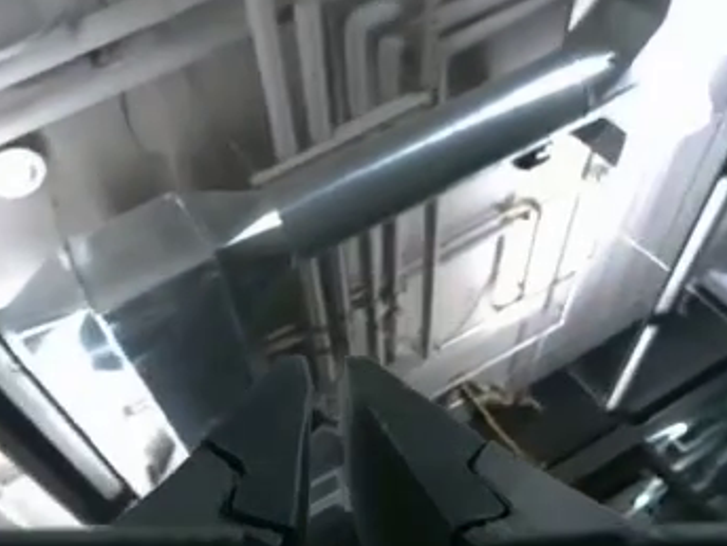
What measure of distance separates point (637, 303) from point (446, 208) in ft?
5.884

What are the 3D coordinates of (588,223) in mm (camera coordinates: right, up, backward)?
(951, 212, -3091)

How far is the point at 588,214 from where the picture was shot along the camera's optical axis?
9.990 feet

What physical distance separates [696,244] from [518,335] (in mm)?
912

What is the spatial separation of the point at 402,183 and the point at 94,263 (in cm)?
95.0

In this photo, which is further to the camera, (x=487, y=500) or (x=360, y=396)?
(x=360, y=396)

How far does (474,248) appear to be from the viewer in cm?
286.6

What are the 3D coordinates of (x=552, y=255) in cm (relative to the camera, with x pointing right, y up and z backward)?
(82.2, 7.9, -316.9)

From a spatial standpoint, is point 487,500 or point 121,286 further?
point 121,286

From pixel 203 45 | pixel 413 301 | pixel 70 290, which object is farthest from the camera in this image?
pixel 413 301

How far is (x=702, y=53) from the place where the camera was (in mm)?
2467

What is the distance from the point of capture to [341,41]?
5.814 ft

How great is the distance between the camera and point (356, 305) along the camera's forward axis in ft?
9.194

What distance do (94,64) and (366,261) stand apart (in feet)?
4.455

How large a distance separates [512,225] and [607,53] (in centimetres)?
80.9

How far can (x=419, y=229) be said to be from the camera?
2594mm

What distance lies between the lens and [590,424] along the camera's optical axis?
4.146m

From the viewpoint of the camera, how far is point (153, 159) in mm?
1695

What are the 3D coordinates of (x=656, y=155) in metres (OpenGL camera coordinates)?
(1.136, 0.460, -2.864)

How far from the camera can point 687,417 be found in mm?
4153

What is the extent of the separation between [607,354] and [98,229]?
3.334 meters

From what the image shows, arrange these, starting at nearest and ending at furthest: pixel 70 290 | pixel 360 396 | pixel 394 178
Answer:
pixel 360 396 < pixel 70 290 < pixel 394 178

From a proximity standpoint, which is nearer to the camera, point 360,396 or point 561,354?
point 360,396
